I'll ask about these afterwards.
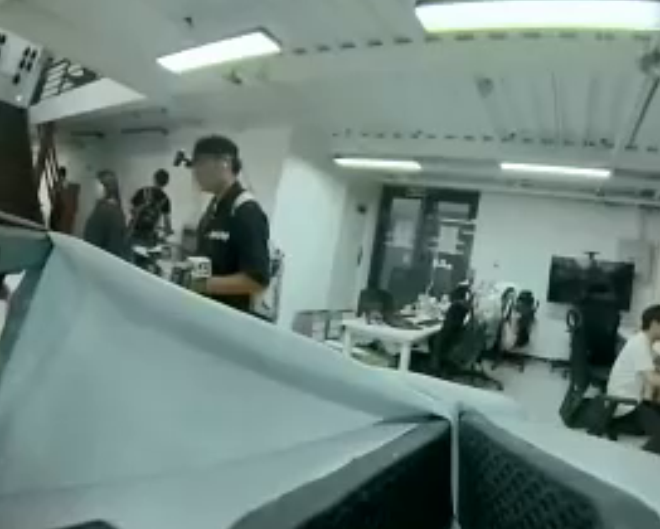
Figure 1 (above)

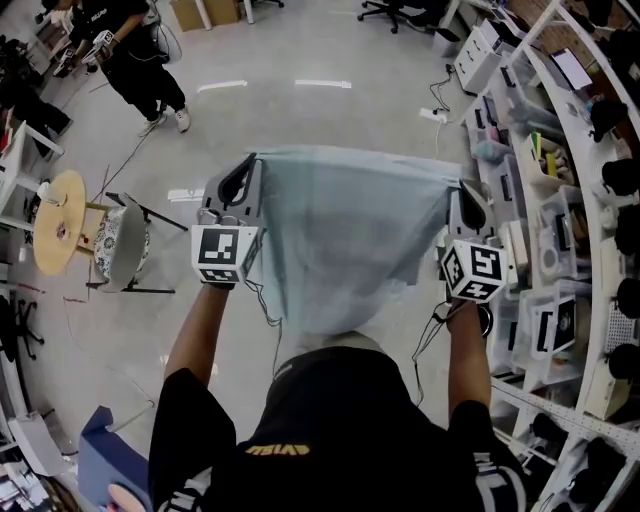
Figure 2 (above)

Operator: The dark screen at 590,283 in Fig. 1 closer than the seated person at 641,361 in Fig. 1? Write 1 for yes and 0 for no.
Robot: 0
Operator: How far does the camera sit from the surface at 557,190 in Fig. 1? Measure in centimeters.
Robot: 413 cm.
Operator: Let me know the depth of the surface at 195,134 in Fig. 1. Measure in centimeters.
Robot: 529 cm.
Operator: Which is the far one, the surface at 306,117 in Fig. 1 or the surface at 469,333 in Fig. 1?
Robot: The surface at 306,117 in Fig. 1.
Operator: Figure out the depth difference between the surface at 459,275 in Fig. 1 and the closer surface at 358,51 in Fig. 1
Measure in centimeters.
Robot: 199 cm.
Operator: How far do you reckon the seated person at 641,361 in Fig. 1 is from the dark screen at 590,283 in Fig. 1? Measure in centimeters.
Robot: 250 cm.
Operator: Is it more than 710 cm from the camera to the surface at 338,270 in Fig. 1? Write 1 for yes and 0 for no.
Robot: 0
